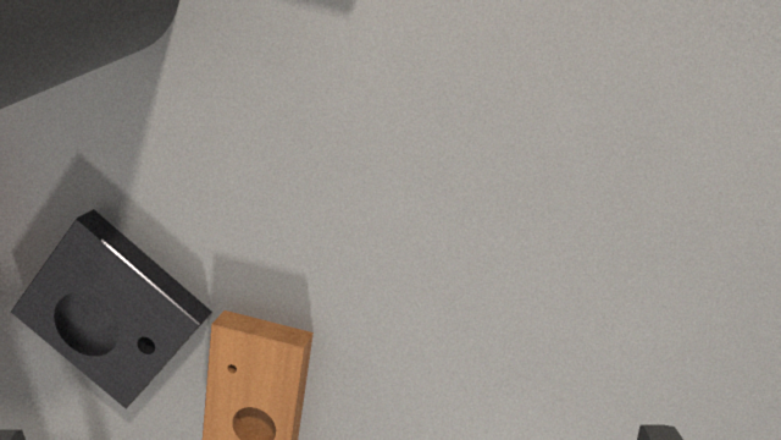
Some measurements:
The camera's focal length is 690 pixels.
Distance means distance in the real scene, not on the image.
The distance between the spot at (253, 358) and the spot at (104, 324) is 2.9 inches.
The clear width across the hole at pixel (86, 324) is 1.2 inches.
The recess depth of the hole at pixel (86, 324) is 0.2 inches.
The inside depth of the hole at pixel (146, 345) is 0.3 inches.
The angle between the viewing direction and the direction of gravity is 22°.
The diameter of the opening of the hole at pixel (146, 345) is 0.3 inches.
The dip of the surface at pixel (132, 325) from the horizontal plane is 0°.
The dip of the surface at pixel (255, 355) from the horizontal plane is 0°.
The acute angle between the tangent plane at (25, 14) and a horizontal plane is 84°.
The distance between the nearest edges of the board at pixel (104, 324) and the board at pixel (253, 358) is 0.2 inches.
